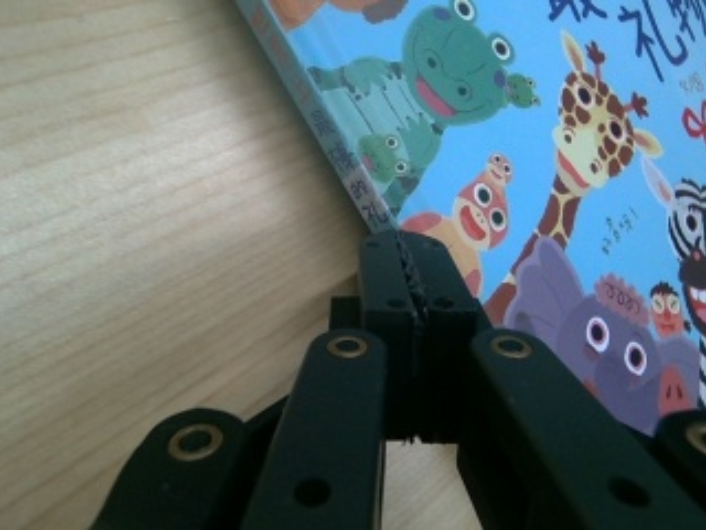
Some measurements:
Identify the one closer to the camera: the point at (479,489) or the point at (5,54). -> the point at (479,489)
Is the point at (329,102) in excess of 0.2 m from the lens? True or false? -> false
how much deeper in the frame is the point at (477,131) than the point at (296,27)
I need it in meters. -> 0.034 m
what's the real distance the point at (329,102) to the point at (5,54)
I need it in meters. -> 0.066 m
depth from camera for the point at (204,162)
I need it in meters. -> 0.109 m
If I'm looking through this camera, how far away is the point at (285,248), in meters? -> 0.114 m
